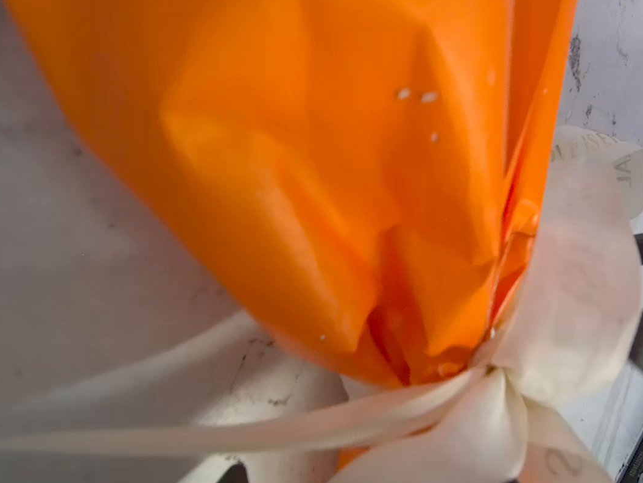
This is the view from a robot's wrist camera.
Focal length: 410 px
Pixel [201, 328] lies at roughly 4.1 in from the camera.
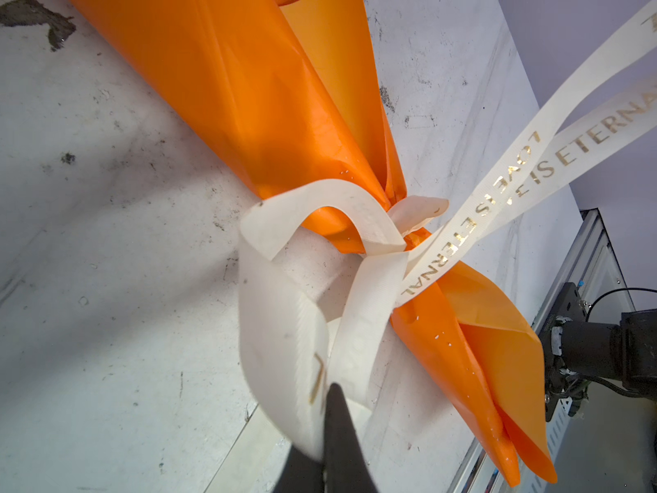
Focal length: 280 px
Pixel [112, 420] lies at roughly 5.8 in from the camera.
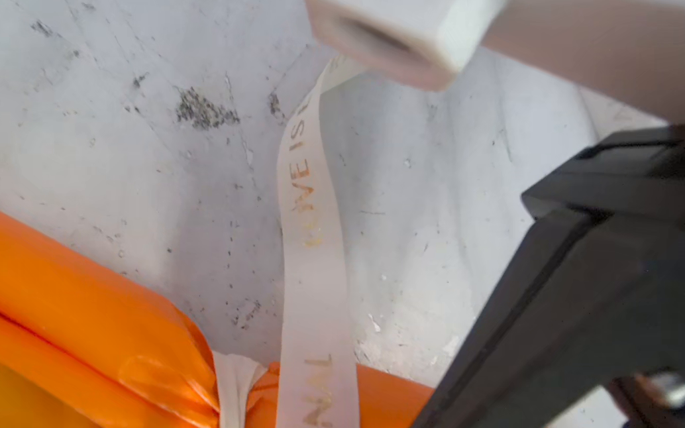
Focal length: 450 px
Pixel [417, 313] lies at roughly 8.5 in from the camera.
